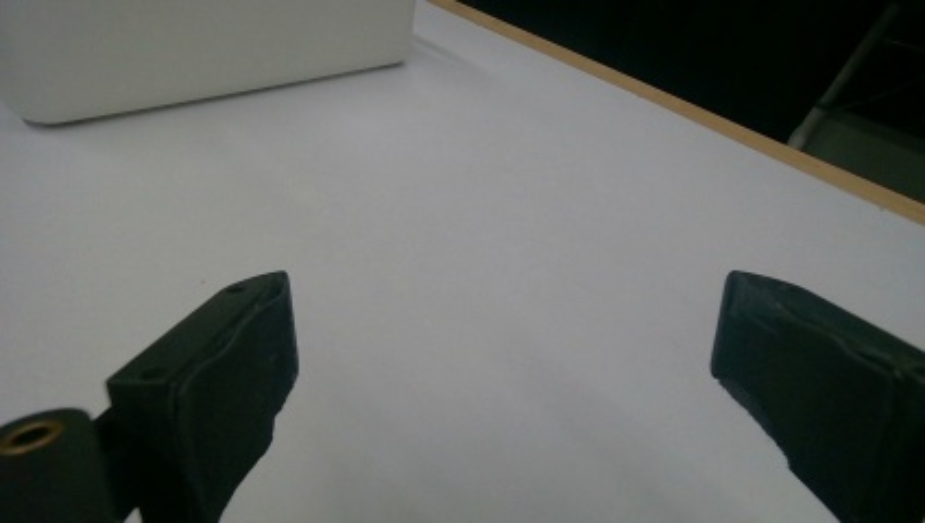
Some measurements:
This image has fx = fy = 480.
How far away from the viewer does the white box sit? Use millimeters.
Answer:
241
